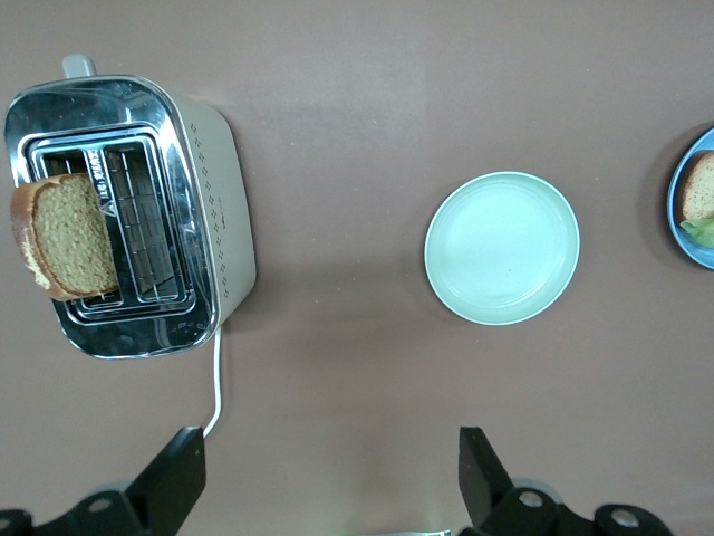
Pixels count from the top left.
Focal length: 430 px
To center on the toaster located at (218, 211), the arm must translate left.
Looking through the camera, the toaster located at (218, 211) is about 42.2cm away.
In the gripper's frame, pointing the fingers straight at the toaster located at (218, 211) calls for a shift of 12.9cm to the left and 9.9cm up.
